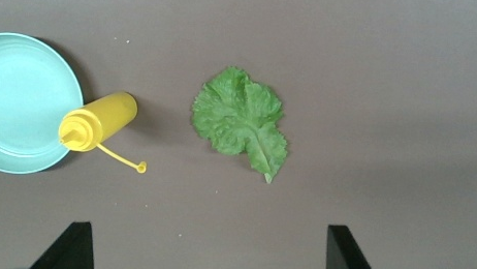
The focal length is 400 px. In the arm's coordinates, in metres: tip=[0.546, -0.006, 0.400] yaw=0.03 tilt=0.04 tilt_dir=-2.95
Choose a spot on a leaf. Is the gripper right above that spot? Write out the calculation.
Leaf: at (235, 112)
Where the gripper would land: (240, 97)
Offset right in the image ~ -0.007 m
Offset up in the image ~ -0.021 m
Image right, in the arm's axes = (cos(yaw), sin(yaw)) = (cos(0.03), sin(0.03)) = (1.000, 0.030)
Image up, in the arm's axes = (-sin(yaw), cos(yaw)) = (-0.030, 1.000)
Move = offset right * image right + offset up * image up = -0.007 * (1.000, 0.030) + (-0.021) * (-0.030, 1.000) = (-0.006, -0.021) m
Goal = tip + move = (0.546, -0.006) + (-0.006, -0.021) = (0.540, -0.027) m
Distance to move = sqrt((-0.006)**2 + (-0.021)**2) = 0.022 m
Lined up (within 0.02 m)? 0.022 >= 0.02, so no
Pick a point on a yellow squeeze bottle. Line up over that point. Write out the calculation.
Yellow squeeze bottle: at (91, 123)
Where the gripper would land: (240, 97)
Offset right in the image ~ -0.153 m
Offset up in the image ~ -0.007 m
Image right, in the arm's axes = (cos(yaw), sin(yaw)) = (cos(0.03), sin(0.03)) = (1.000, 0.030)
Image up, in the arm's axes = (-sin(yaw), cos(yaw)) = (-0.030, 1.000)
Move = offset right * image right + offset up * image up = -0.153 * (1.000, 0.030) + (-0.007) * (-0.030, 1.000) = (-0.153, -0.012) m
Goal = tip + move = (0.546, -0.006) + (-0.153, -0.012) = (0.393, -0.018) m
Distance to move = sqrt((-0.153)**2 + (-0.012)**2) = 0.153 m
Lined up already (within 0.02 m)? 0.153 >= 0.02, so no
